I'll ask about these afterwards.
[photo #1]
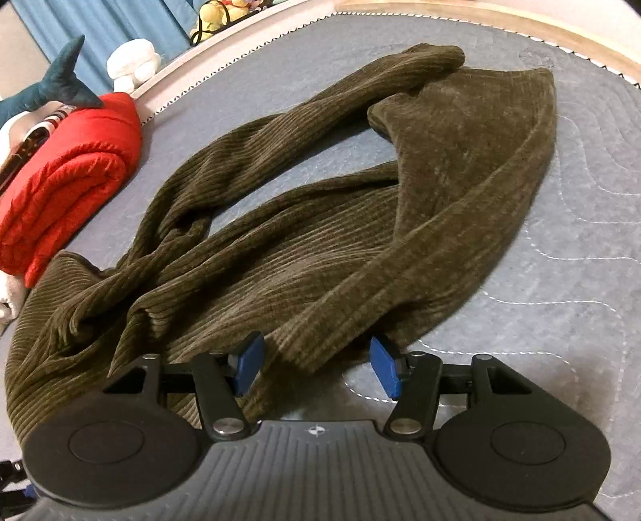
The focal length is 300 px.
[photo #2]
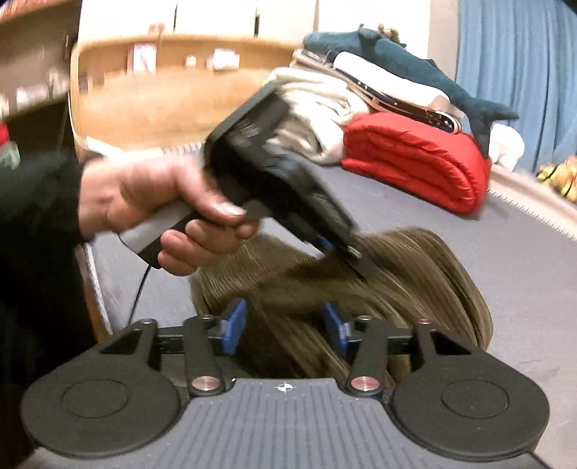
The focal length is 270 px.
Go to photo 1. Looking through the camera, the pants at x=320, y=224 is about 0.215 m away.
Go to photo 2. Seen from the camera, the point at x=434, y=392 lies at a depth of 0.049 m.
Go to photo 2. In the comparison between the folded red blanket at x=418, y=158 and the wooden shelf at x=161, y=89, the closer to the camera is the folded red blanket.
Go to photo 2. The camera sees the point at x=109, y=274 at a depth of 0.436 m.
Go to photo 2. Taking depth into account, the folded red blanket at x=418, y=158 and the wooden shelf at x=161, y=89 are 1.094 m apart.
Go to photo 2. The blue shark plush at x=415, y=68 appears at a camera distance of 0.843 m.
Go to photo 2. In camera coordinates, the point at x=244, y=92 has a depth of 1.235 m.
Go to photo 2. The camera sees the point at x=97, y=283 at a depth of 0.412 m.
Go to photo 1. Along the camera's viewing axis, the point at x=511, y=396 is 0.061 m out.
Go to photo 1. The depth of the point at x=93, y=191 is 0.553 m.
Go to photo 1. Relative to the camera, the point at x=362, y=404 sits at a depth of 0.131 m.
